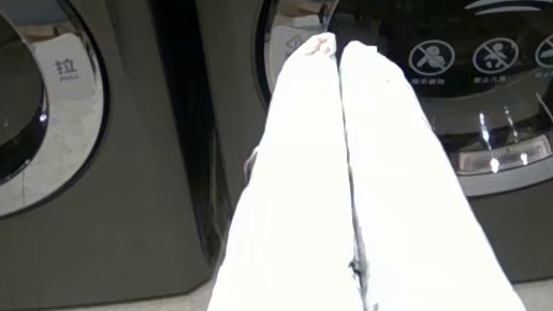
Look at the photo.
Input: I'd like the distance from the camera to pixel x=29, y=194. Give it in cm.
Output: 97.3 cm.
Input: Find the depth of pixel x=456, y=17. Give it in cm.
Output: 78.4 cm.
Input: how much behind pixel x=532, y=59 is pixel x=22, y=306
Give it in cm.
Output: 39.2 cm.
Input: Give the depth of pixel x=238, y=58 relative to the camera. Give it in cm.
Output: 81.7 cm.
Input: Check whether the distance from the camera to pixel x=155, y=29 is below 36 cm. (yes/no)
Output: No.
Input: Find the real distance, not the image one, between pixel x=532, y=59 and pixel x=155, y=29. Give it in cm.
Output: 44.5 cm.
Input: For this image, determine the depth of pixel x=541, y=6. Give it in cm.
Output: 78.1 cm.
